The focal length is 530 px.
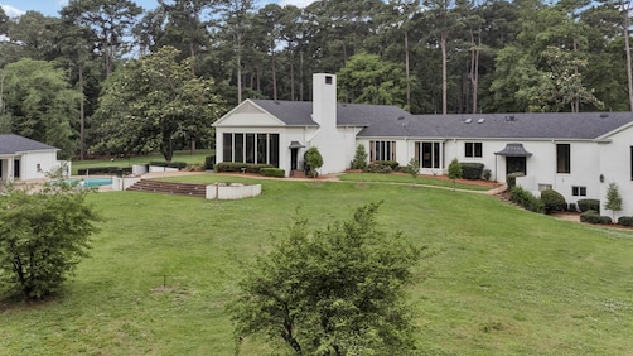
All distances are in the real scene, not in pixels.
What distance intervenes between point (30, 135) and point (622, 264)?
51478 millimetres

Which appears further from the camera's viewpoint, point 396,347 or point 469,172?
point 469,172

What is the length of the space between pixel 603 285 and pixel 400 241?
9.94 metres

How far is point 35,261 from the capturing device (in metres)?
14.4

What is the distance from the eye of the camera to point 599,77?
5390 centimetres

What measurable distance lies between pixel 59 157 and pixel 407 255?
53105 millimetres

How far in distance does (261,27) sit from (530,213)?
51640 millimetres

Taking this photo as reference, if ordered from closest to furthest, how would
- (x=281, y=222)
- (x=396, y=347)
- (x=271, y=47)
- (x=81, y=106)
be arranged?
(x=396, y=347)
(x=281, y=222)
(x=81, y=106)
(x=271, y=47)

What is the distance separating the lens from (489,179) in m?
36.9

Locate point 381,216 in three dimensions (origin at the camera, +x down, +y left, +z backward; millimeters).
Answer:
(1813, -3062, -24953)

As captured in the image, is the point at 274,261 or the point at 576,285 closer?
the point at 274,261

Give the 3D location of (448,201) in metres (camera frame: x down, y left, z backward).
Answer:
(1.27, -7.17, -28.72)

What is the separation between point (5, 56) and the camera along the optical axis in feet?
218

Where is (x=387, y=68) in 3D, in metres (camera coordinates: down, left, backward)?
(-12.98, -8.52, -63.80)

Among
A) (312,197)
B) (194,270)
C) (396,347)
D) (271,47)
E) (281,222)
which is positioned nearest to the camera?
(396,347)

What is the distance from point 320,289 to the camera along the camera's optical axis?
29.6ft

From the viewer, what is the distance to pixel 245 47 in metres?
70.0

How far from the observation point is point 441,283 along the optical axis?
1610 cm

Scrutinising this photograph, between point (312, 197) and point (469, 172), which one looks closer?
point (312, 197)

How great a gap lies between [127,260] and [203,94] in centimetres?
3015

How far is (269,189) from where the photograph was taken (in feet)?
103

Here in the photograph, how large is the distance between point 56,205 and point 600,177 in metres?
27.5

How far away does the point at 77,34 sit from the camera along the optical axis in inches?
2732
